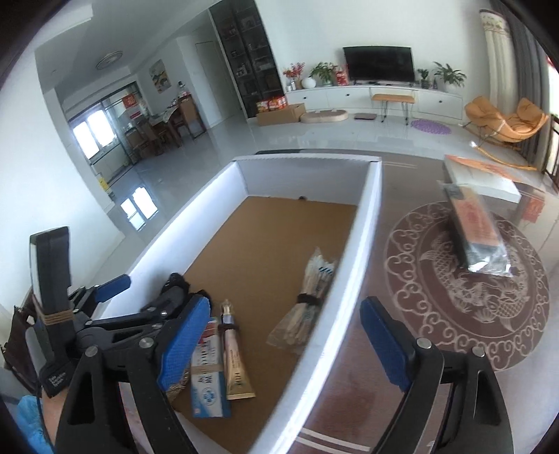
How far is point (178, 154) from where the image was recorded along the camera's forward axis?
3.273 metres

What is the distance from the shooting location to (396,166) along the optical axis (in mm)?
430

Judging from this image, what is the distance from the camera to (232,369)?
0.699 ft

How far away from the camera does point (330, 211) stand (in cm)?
36.4

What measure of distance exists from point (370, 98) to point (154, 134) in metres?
3.992

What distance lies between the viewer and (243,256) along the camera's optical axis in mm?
340

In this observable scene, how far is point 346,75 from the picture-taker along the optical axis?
6.915 feet

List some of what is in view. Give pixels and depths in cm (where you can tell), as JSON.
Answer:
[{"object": "round patterned mat", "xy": [436, 290], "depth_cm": 22.0}, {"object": "white book", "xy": [482, 177]}, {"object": "black-and-orange packet", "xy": [475, 230]}, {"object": "swabs", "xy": [307, 300], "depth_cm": 25.0}]

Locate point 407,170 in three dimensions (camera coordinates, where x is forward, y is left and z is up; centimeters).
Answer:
(40.9, -27.8, 15.7)

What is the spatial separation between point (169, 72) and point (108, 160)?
235.2 centimetres

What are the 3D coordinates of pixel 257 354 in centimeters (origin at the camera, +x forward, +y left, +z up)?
(22.7, 3.0, -13.4)

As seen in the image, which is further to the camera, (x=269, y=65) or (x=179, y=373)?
(x=269, y=65)

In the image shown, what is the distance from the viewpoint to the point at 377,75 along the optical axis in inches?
77.36

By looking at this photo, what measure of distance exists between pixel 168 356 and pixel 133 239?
221.7 cm

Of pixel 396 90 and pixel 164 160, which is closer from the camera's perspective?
pixel 396 90

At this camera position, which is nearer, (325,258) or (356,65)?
(325,258)

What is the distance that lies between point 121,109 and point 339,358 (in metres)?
5.851

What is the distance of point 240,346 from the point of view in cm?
23.8
